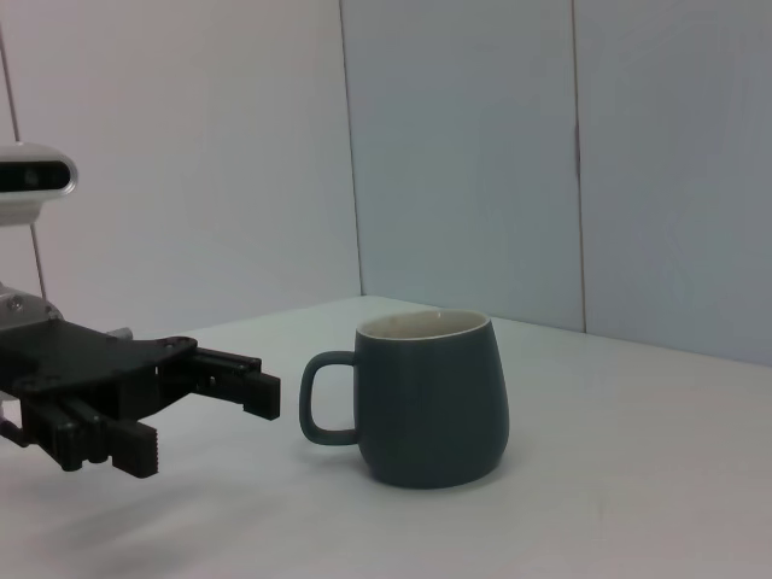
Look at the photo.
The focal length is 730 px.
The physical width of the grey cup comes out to 13.1 cm.
